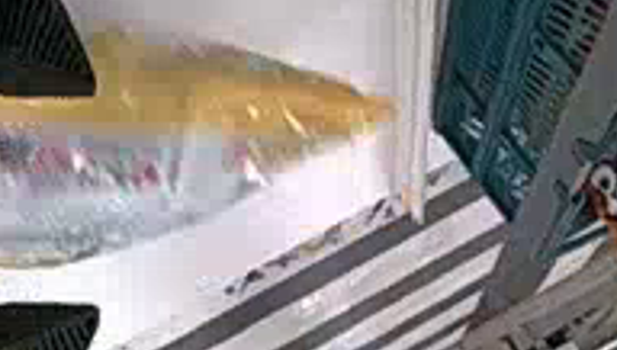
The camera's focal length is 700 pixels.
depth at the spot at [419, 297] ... 4.2 m
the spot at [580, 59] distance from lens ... 0.4 m
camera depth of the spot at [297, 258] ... 2.8 m
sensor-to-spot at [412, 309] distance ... 4.4 m
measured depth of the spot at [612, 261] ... 6.4 m
